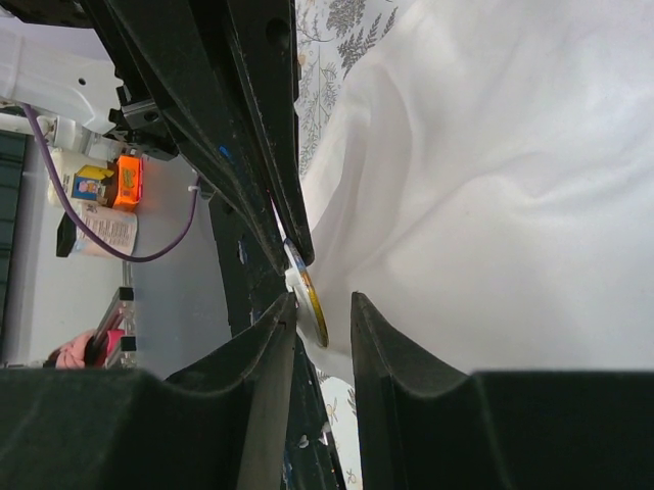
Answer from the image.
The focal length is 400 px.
What's the z-distance of the point at (372, 390) from the camera? (in metres) Leave out the unit.

0.079

The point at (346, 138) — depth? (in metres) Leave out the unit.

0.337

Give the depth of the point at (612, 257) relative to the camera. (in metres) Leave out the unit.

0.183

At what distance from the camera does the point at (458, 67) appear? (in metres) Leave out the unit.

0.261

What is the depth value of the point at (182, 18)? (in metres) Leave out the unit.

0.114

distance from camera to the point at (102, 237)? (in metres) Leave out the unit.

0.787

What's the depth to the point at (263, 148)? (in metres) Leave out the unit.

0.136

I'd like to know the distance between the point at (182, 18) and the point at (612, 257). (in metres) Leave out the unit.

0.199

